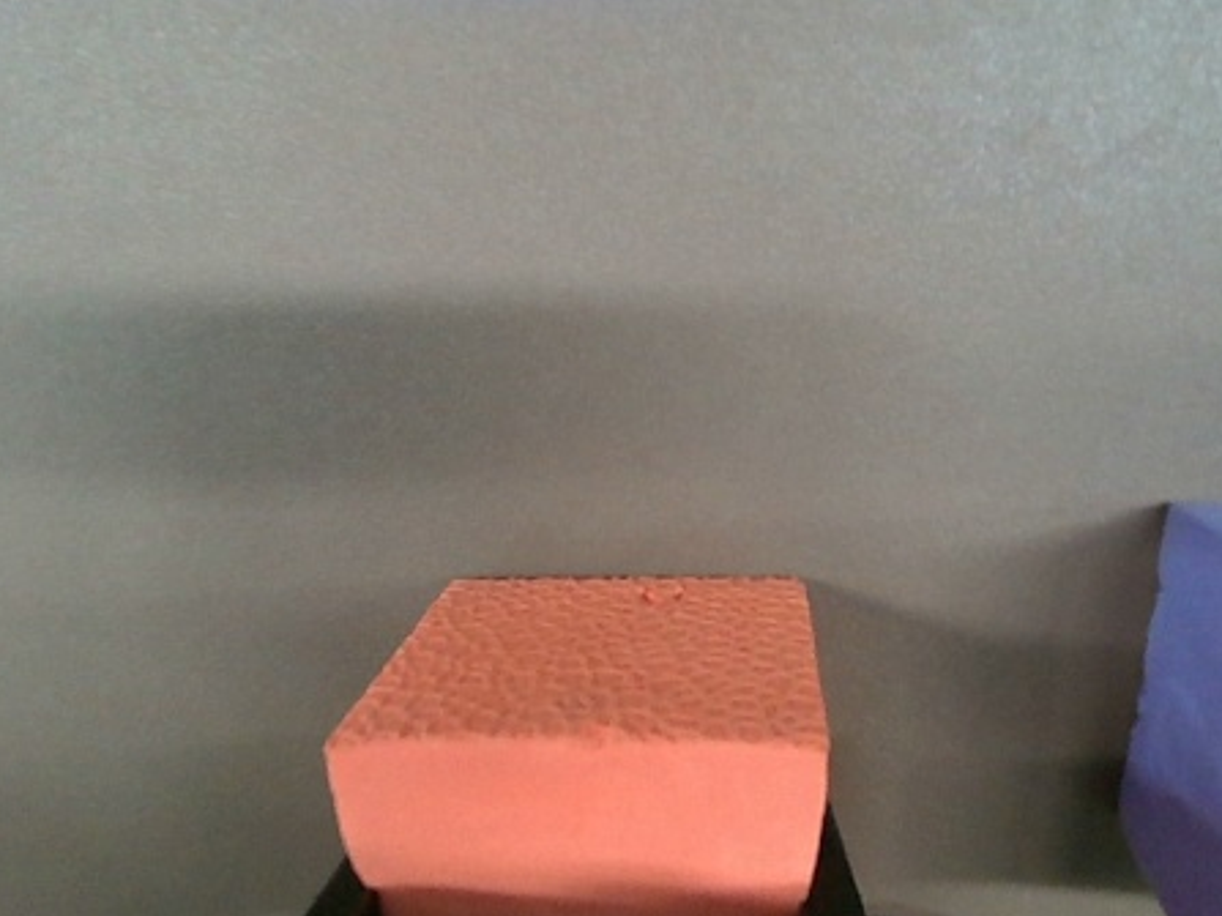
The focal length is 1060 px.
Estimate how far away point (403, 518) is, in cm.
17.8
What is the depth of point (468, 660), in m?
0.142
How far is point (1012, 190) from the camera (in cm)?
15.8
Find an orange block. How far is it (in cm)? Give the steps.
Position in the image: (578, 772)
Edge pixels: (345, 846), (816, 846)
Span in the image = 816 - 345 = 471 px
Actual span ≈ 5.5 cm
Distance = focal length × actual span / span in the image = 1060 × 5.5 / 471 = 12.4 cm
